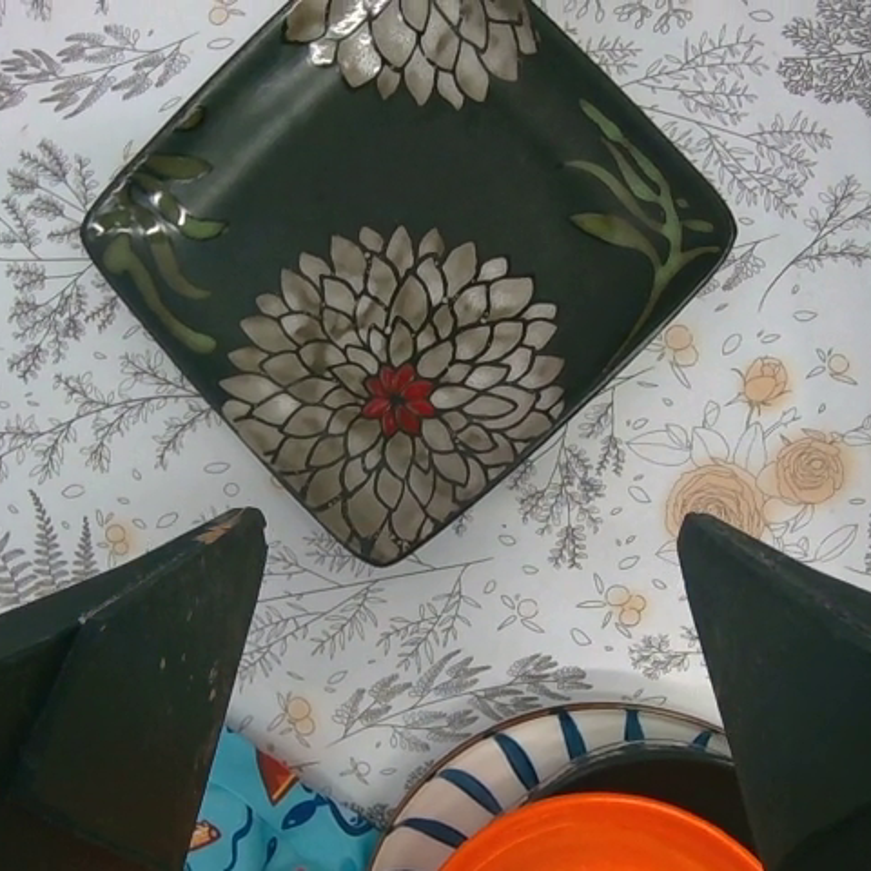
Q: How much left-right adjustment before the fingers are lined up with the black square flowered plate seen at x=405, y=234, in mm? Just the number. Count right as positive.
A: -29
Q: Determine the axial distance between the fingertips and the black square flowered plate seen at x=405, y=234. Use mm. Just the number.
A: 167
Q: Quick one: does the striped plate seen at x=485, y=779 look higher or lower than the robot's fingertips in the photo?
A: lower
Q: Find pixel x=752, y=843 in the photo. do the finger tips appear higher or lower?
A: higher
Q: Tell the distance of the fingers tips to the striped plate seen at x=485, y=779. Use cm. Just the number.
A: 17.7
